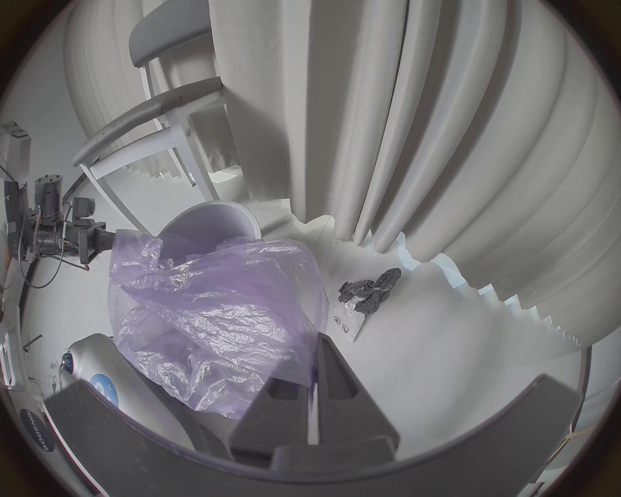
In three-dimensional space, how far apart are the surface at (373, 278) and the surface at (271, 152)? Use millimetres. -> 489 mm.
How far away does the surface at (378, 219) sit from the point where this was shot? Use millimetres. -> 470 mm.
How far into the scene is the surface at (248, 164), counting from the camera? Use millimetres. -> 479 mm.
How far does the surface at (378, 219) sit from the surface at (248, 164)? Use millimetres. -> 440 mm.
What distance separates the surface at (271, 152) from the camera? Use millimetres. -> 453 mm.
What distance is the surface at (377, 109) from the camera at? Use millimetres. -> 213 mm.
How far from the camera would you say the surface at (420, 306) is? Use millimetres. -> 438 mm.
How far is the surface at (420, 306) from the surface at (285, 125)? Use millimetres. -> 653 mm.
